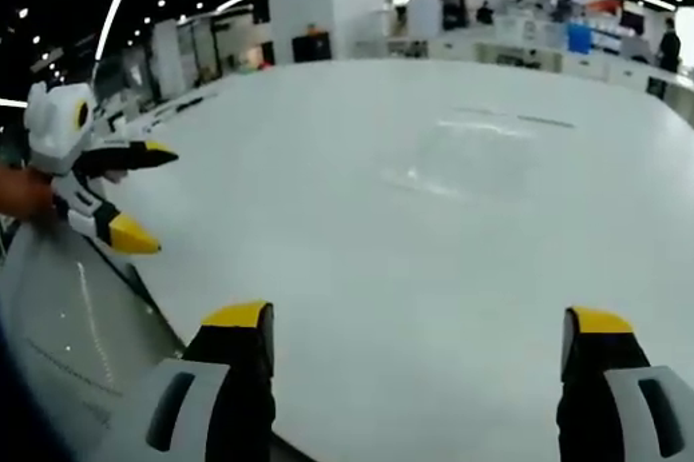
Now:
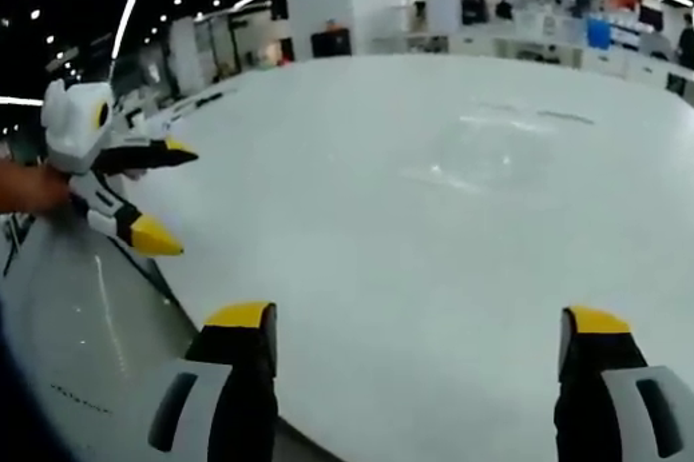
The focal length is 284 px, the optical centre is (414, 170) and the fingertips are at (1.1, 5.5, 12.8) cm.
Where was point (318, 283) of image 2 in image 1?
[302, 285]
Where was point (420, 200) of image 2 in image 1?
[401, 205]
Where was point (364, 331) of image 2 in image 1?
[350, 334]
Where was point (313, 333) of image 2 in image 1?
[302, 335]
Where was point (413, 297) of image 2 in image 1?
[397, 300]
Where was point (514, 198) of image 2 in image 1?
[495, 203]
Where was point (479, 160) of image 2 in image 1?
[460, 165]
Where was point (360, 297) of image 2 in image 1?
[344, 299]
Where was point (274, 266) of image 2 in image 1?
[256, 268]
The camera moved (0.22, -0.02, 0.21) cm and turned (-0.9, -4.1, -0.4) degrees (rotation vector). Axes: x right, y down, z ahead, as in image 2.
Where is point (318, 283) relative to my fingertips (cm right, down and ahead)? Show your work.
Same point in image 1: (302, 285)
Lens distortion: too large to triangulate
Estimated depth ≈ 20.9 cm
Right of the camera ≈ -7.8 cm
Down from the camera ≈ 9.3 cm
From the fingertips = (right, down, depth) − fingertips = (-7.8, 9.3, 20.9) − (1.1, 5.5, 12.8) = (-8.9, 3.8, 8.1) cm
Between the fingers? no
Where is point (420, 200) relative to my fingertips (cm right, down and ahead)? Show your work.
Same point in image 1: (401, 205)
Lens distortion: small
With the camera's turn undone = (401, 205) rotated by (0.9, 4.1, 0.4) degrees = (421, 200)
Disparity in x = 421 − 420 = 1 px, too small to triangulate
Estimated depth ≈ 29.9 cm
Right of the camera = (x − centre x) × depth ÷ focal length = (420 − 414) × 29.9 ÷ 284 = 0.6 cm
Down from the camera = (y − centre y) × depth ÷ focal length = (200 − 170) × 29.9 ÷ 284 = 3.2 cm
From the fingertips = (right, down, depth) − fingertips = (0.6, 3.2, 29.9) − (1.1, 5.5, 12.8) = (-0.5, -2.3, 17.1) cm
Between the fingers? no
